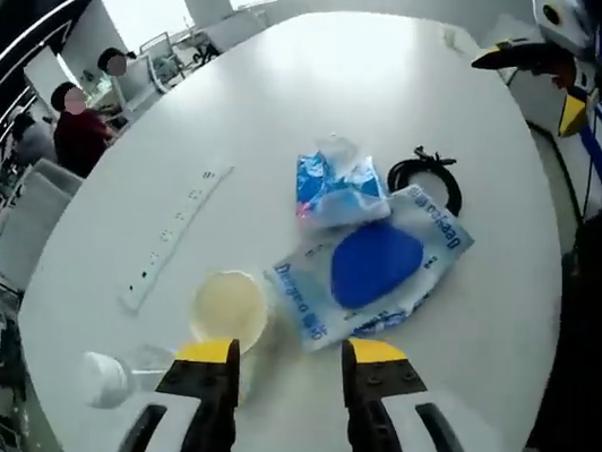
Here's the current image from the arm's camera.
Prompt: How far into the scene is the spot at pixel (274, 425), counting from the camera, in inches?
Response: about 7.8 inches

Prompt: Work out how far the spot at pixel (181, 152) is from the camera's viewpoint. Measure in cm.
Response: about 50.4 centimeters

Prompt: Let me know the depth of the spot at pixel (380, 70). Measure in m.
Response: about 0.502 meters

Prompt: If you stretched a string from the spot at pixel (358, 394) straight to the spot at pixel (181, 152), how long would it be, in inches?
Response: about 22.9 inches

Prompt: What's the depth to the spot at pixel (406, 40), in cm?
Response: about 62.6 centimeters

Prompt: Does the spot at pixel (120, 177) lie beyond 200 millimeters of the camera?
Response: yes

